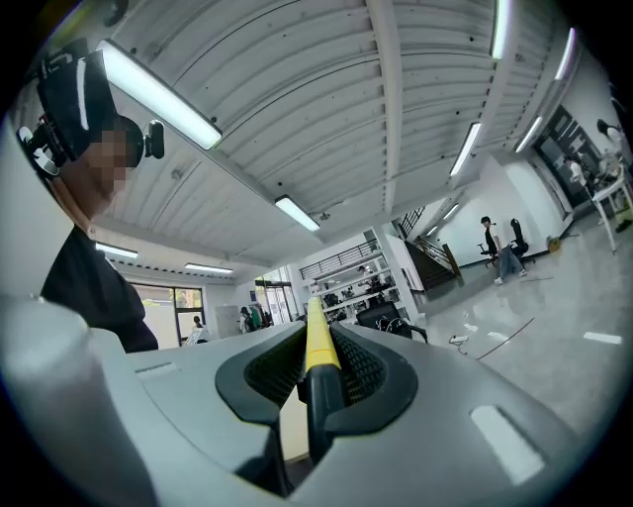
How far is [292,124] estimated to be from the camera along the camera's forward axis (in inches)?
50.07

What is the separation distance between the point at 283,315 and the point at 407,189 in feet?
23.796

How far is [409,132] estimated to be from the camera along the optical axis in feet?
5.294

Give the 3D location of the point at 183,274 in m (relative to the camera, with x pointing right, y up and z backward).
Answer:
(-3.950, -0.771, -3.487)

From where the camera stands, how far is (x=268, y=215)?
2546mm

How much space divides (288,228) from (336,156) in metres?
1.790

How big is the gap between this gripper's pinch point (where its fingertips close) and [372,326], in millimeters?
1635

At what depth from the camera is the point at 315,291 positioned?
3.561 meters

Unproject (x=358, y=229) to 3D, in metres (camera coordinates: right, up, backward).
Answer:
(1.090, 0.519, -3.902)

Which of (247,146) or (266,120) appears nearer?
(266,120)

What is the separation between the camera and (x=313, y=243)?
4.342m

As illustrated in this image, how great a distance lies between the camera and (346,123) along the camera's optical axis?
139.7cm

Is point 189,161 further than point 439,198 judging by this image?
No

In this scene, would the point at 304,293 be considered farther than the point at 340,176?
Yes

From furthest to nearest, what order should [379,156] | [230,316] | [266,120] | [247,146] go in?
1. [230,316]
2. [379,156]
3. [247,146]
4. [266,120]

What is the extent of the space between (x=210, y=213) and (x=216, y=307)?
315.8cm

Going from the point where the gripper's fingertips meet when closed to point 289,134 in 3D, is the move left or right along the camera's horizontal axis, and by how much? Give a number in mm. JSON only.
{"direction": "left", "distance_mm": 301}

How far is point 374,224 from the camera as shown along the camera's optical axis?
148.34 inches

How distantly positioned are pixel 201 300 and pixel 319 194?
486.8 cm

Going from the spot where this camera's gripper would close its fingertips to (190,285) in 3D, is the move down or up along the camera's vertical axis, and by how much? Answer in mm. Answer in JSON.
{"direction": "down", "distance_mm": 1080}

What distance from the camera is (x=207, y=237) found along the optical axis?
2485 millimetres

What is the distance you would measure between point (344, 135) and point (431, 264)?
626.7 centimetres

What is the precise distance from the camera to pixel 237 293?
5.275m

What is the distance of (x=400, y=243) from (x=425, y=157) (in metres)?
3.518

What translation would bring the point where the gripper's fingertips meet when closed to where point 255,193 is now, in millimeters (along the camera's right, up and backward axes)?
(-767, 738, -1615)

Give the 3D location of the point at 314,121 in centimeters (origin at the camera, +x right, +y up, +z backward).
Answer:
(-4.0, 134.7, -130.0)

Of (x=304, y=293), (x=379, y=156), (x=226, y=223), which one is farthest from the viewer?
(x=304, y=293)
